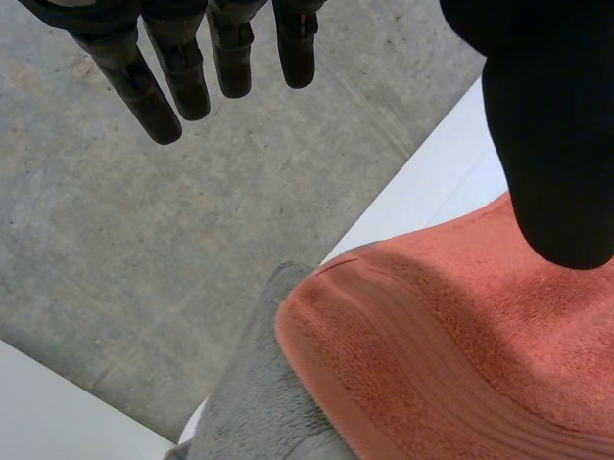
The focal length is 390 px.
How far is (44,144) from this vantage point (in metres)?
0.473

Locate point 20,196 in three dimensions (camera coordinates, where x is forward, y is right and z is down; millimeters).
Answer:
(470, -353, -42)

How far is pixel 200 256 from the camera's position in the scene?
54.4cm

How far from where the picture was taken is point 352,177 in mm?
599

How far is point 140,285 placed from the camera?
1.719ft

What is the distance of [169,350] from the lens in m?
0.545

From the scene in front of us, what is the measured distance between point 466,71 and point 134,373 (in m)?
0.698

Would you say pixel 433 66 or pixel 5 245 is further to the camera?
pixel 433 66

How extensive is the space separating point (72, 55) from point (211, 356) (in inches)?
17.25

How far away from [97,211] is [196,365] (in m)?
0.255

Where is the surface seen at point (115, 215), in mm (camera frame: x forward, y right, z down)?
(505, -253, -19)

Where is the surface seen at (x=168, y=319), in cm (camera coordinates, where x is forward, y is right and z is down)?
(54.0, -19.4, 12.6)

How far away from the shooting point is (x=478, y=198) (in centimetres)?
42.1

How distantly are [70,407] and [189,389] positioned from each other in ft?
0.491

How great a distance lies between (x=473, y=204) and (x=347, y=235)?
216mm

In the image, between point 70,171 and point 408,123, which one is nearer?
point 70,171

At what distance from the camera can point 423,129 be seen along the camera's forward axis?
62.8cm

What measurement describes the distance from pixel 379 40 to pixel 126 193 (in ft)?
1.419

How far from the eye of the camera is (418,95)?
619 millimetres

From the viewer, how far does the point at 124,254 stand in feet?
1.687
